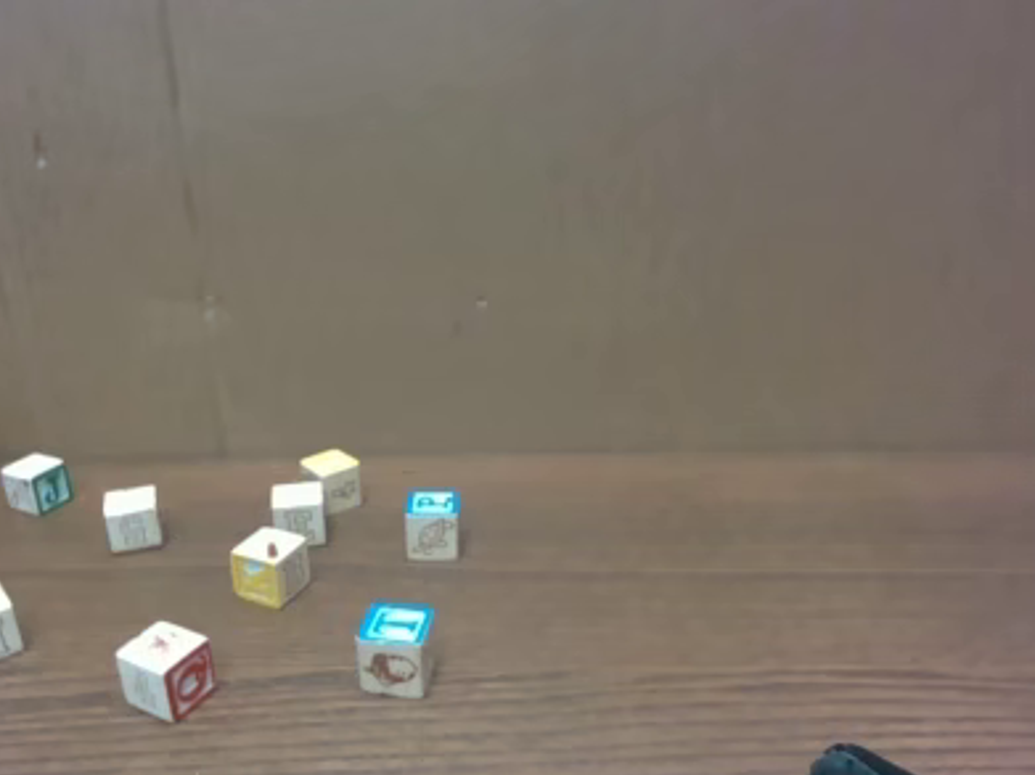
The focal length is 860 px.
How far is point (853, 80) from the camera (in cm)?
51.6
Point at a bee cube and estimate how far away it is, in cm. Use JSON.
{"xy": [393, 649], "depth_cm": 38.4}
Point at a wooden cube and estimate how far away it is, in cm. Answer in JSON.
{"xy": [165, 662], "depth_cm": 37.7}
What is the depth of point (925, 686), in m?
0.379
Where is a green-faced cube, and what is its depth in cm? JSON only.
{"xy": [35, 477], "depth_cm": 56.7}
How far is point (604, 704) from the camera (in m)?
0.380
